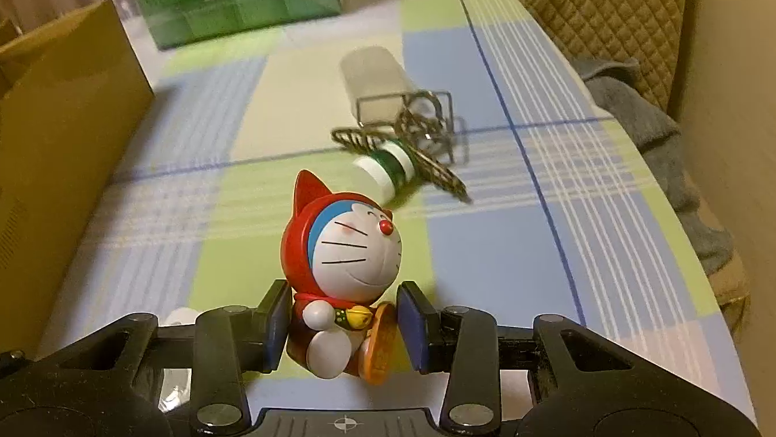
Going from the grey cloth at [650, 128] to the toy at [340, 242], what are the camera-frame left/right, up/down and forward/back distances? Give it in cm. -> left: 47.4, down: 10.7, back: 40.9
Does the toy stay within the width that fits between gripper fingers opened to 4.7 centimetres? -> Yes.
